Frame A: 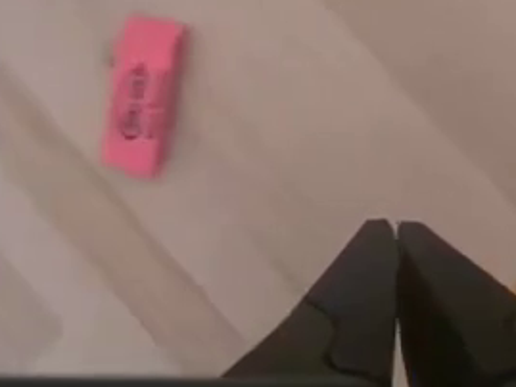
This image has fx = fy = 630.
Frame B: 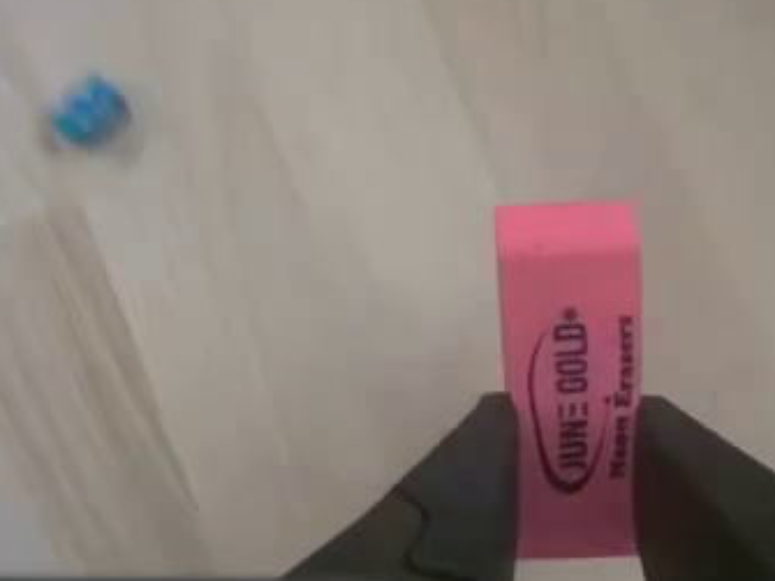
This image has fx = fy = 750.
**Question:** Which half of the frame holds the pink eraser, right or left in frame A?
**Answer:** left

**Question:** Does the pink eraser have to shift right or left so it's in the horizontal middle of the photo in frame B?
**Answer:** left

